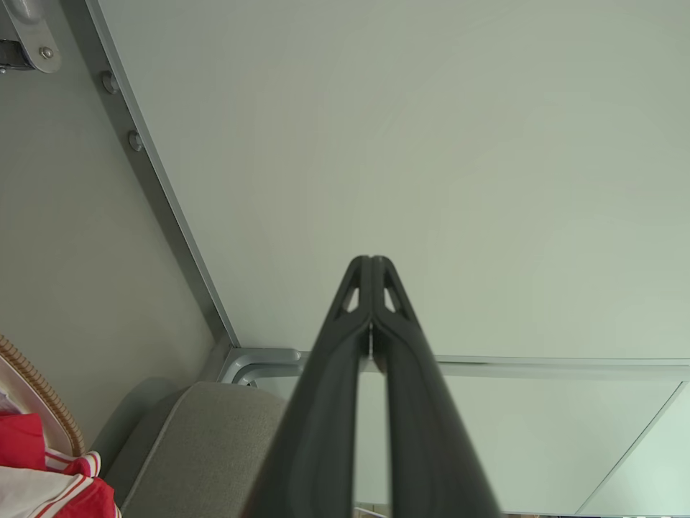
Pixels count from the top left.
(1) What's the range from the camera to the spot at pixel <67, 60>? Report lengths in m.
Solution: 0.529m
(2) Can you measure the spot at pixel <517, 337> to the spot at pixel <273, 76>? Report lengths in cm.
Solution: 74.0cm
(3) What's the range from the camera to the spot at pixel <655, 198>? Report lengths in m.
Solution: 0.537m
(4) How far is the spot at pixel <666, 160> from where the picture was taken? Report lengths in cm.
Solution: 49.6cm
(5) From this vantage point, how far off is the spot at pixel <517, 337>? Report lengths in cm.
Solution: 80.1cm
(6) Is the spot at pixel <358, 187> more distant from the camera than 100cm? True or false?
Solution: False
